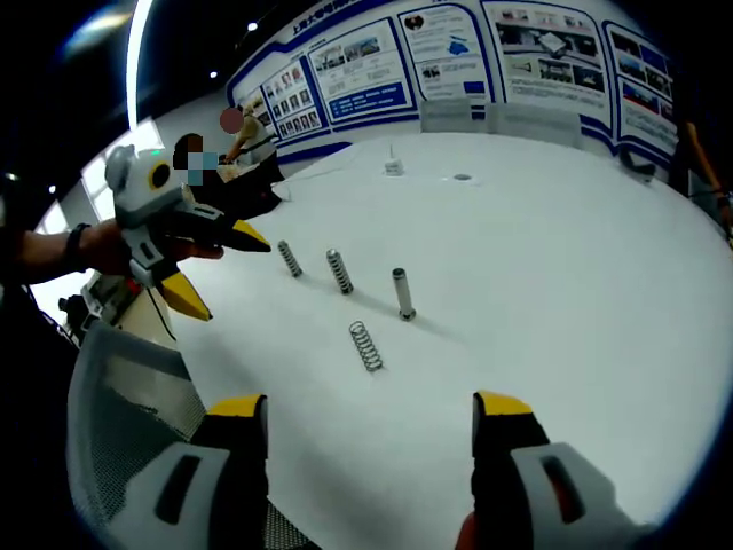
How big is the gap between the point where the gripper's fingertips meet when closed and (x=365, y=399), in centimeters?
7.0

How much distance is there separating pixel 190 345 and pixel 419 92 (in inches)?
95.99

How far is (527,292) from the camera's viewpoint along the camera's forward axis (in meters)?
0.22

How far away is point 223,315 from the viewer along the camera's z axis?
0.32 m

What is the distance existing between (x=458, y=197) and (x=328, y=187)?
36.3 centimetres

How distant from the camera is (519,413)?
0.199ft

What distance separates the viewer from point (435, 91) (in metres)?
1.58

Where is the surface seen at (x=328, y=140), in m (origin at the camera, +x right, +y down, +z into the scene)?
(-0.554, -1.866, 2.705)

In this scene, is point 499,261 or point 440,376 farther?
point 499,261

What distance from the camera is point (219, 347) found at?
0.27 m

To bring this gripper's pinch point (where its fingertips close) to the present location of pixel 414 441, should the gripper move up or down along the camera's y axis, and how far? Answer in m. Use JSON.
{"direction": "down", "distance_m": 0.056}

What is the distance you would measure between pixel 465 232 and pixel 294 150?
368.5cm

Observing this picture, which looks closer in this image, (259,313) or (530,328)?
(530,328)

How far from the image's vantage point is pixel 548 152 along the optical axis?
0.54 m

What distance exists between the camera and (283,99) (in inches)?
98.35

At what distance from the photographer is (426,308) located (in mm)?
240

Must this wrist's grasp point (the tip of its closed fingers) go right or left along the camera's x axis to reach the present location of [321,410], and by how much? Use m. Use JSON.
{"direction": "left", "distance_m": 0.047}

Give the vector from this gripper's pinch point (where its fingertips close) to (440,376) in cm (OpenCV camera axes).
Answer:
(5.4, 1.5, 5.8)

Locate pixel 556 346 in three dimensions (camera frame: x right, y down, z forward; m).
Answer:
(0.168, 0.057, 0.165)

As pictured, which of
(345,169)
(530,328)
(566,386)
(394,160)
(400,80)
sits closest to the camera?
(566,386)

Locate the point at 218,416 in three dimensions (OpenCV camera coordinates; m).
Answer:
(-0.057, 0.050, 0.067)

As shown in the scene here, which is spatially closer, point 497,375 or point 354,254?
point 497,375

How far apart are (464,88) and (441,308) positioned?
2.18m

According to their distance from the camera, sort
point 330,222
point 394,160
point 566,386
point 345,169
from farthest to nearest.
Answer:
point 345,169 → point 394,160 → point 330,222 → point 566,386

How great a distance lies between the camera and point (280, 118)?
2800 millimetres

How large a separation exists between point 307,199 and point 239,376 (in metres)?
0.47

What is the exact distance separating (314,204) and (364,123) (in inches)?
92.40
